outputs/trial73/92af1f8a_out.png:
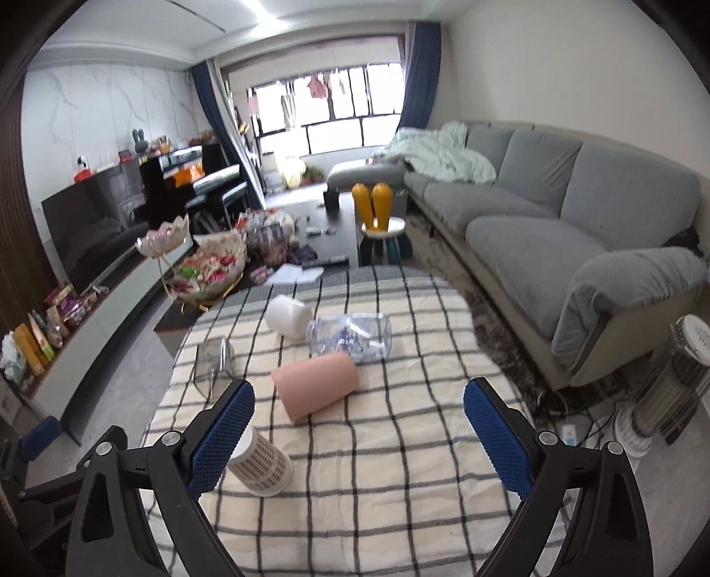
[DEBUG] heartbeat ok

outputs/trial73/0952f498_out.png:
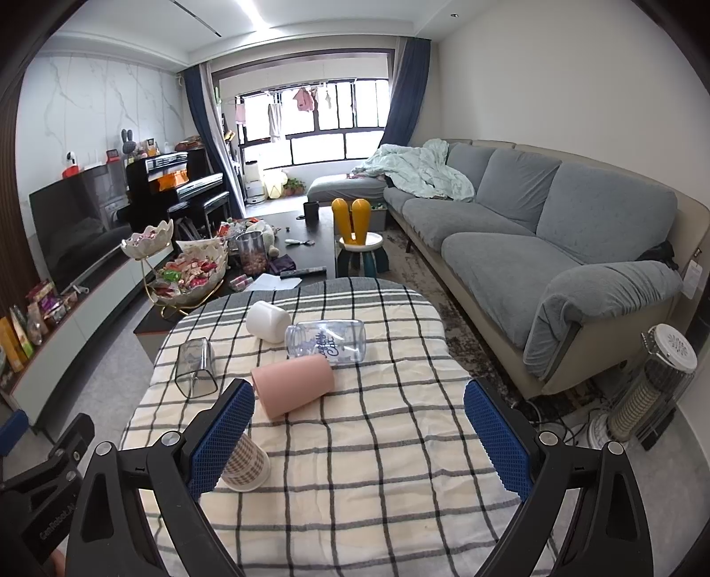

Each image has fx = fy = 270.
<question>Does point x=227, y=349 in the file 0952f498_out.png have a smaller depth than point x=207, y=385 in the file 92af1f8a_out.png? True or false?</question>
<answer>False.</answer>
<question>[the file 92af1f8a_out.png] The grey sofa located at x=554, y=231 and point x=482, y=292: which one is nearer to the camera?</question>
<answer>grey sofa located at x=554, y=231</answer>
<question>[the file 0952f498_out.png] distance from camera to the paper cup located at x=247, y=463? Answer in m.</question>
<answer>0.250</answer>
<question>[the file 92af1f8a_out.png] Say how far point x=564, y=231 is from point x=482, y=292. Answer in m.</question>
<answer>0.550</answer>
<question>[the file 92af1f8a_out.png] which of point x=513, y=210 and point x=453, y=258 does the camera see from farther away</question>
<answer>point x=453, y=258</answer>
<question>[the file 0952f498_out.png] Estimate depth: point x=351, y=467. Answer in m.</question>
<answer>0.293</answer>
